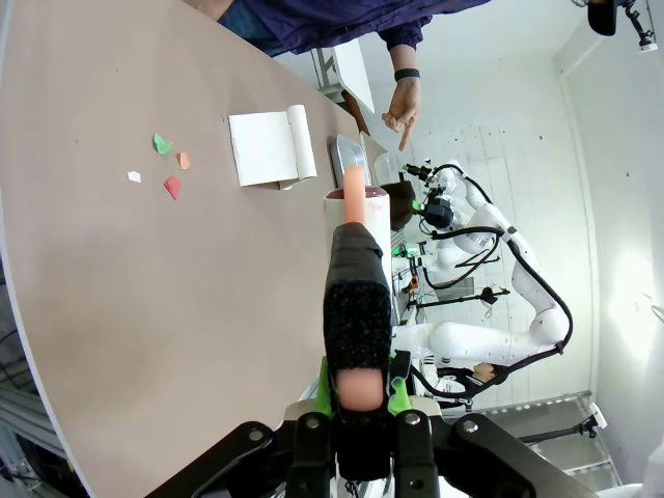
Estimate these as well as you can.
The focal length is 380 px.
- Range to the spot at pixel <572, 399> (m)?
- 3.56 meters.
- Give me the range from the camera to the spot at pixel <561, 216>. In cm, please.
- 327 centimeters, roughly.
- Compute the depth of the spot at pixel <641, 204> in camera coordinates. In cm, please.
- The spot at pixel <641, 204> sits about 214 centimeters away.
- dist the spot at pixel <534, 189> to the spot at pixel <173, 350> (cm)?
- Roughly 379 centimeters in a straight line.
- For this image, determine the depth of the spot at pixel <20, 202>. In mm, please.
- Depth: 200 millimeters.
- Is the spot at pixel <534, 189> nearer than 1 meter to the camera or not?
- no
